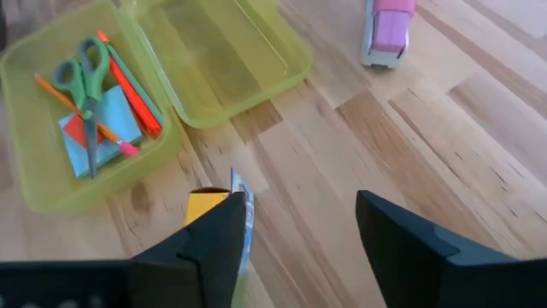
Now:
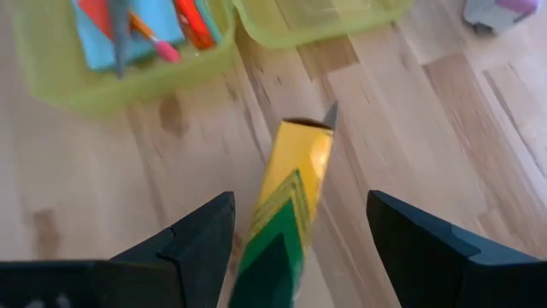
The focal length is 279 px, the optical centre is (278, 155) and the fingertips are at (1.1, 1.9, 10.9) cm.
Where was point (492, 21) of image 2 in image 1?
[383, 61]
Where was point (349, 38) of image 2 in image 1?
[272, 101]
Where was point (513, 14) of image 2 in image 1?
[394, 54]
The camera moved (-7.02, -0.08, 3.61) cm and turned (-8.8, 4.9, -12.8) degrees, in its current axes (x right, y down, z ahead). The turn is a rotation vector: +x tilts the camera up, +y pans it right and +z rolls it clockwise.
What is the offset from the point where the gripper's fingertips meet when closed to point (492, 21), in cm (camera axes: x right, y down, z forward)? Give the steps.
Same point in image 1: (383, 61)
Lens distortion: small
Without the rotation = (383, 61) rotated by (8.8, -4.9, 12.8) degrees = (385, 39)
Shift in x = 385 - 492 = -107 px
Pixels from centre = 385 - 278 = 107 px
Depth = (focal length · move right - pixels from centre · move ahead) / shift = (279 · (-7.02) - 107 · 3.61) / (-107) = (-1958.58 - 386.27) / (-107) = -2344.85 / (-107) = 21.9 cm
Right of the camera ≈ 17.0 cm
Down from the camera ≈ -10.7 cm
From the fingertips = (right, down, depth) - fingertips = (17.0, -10.7, 21.9) - (1.1, 1.9, 10.9) = (15.9, -12.6, 11.0) cm
Between the fingers? no
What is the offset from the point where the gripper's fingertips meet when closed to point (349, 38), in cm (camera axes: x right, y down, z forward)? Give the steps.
Same point in image 1: (272, 101)
Lens distortion: small
Without the rotation = (272, 101) rotated by (8.8, -4.9, 12.8) degrees = (265, 52)
Shift in x = 265 - 349 = -84 px
Pixels from centre = 265 - 278 = -13 px
Depth = (focal length · move right - pixels from centre · move ahead) / shift = (279 · (-7.02) - (-13) · 3.61) / (-84) = (-1958.58 - (-46.93)) / (-84) = -1911.65 / (-84) = 22.8 cm
Right of the camera = (x - centre x) · depth / focal length = (349 - 278) · 22.8 / 279 = 5.8 cm
Down from the camera = (y - centre y) · depth / focal length = (38 - 155) · 22.8 / 279 = -9.6 cm
From the fingertips = (right, down, depth) - fingertips = (5.8, -9.6, 22.8) - (1.1, 1.9, 10.9) = (4.7, -11.5, 11.9) cm
Between the fingers? no
